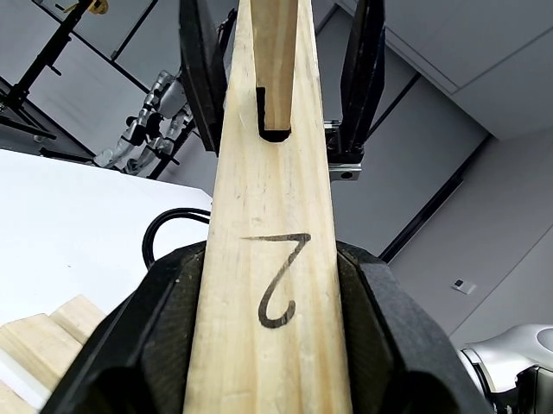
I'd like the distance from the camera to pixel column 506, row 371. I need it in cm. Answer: 21.7 cm or so.
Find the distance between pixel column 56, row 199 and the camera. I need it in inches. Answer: Roughly 17.8 in from the viewpoint.
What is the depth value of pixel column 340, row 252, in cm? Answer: I'd estimate 8.4 cm.
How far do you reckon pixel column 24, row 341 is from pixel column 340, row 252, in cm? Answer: I'd say 27.9 cm.
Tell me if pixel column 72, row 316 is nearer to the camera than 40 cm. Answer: Yes.
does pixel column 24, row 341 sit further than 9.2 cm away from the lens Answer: Yes.
